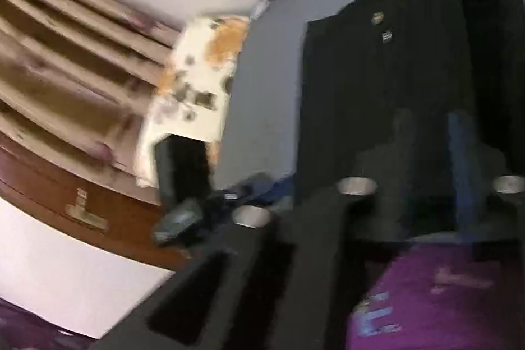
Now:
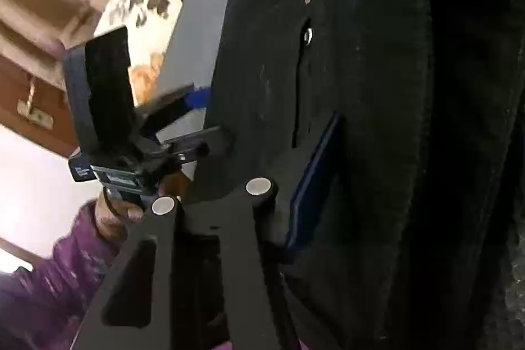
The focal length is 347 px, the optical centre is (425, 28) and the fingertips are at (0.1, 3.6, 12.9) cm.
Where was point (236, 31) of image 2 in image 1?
[314, 66]
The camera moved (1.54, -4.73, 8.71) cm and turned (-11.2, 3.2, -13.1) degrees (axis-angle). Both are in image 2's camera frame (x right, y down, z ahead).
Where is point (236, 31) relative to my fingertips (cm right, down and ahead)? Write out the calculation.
Same point in image 1: (314, 66)
Lens distortion: too large to triangulate
Depth by eye ≈ 22.9 cm
Right of the camera ≈ -13.9 cm
Down from the camera ≈ 0.2 cm
From the fingertips = (right, down, depth) − fingertips = (-13.9, 0.2, 22.9) − (0.1, 3.6, 12.9) = (-14.0, -3.4, 10.0) cm
Between the fingers? no
